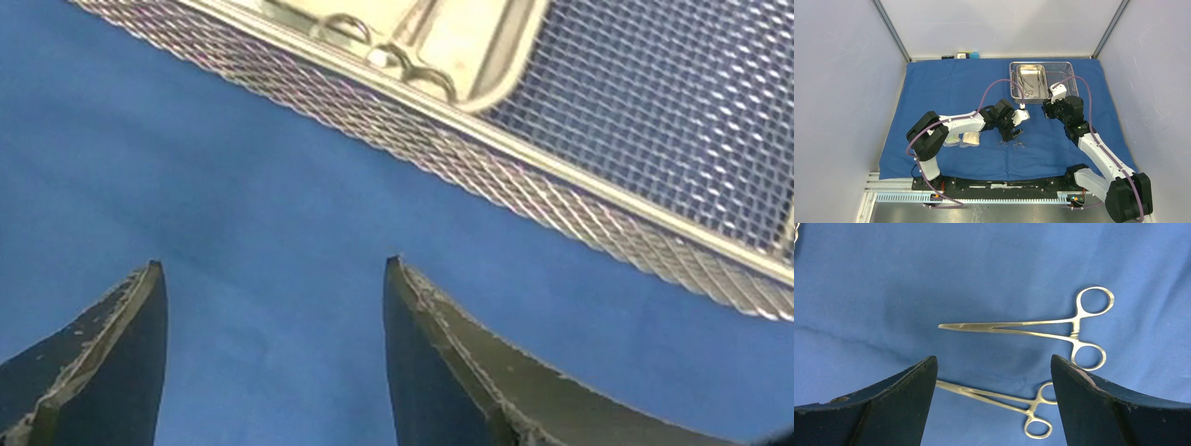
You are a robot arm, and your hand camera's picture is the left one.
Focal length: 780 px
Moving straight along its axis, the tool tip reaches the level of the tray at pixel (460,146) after 9 cm.
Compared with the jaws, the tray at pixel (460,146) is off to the right.
